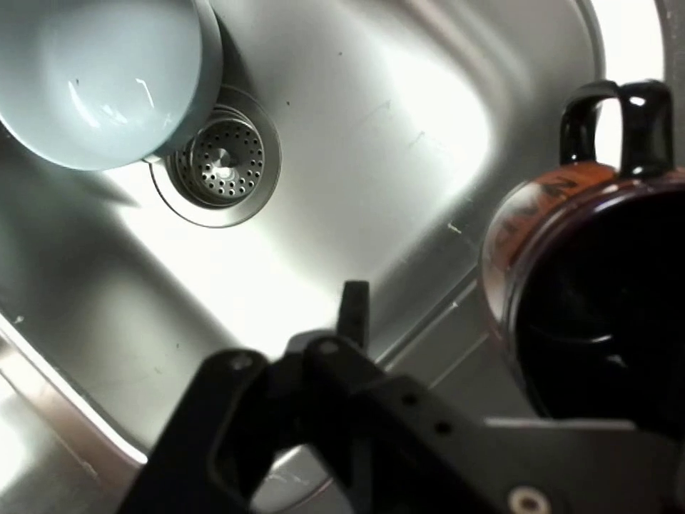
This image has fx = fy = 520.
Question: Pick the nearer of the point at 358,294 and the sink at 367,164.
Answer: the point at 358,294

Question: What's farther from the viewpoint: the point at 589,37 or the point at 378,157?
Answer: the point at 378,157

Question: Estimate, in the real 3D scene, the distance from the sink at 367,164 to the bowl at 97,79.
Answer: around 238 mm

